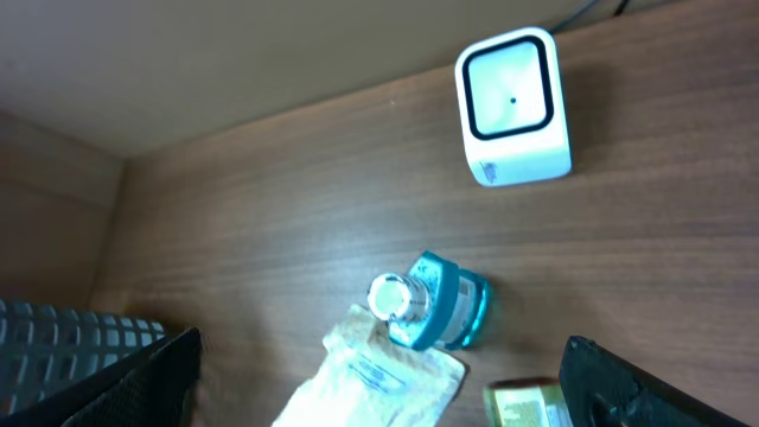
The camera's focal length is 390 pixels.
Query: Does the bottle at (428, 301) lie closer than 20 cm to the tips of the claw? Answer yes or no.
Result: Yes
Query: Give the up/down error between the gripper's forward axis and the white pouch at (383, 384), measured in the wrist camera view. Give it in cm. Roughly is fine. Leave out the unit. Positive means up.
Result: -24
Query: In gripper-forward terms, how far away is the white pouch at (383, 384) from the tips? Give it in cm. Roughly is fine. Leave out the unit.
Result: 20
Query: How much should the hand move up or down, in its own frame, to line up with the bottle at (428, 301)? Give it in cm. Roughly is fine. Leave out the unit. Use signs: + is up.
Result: -9
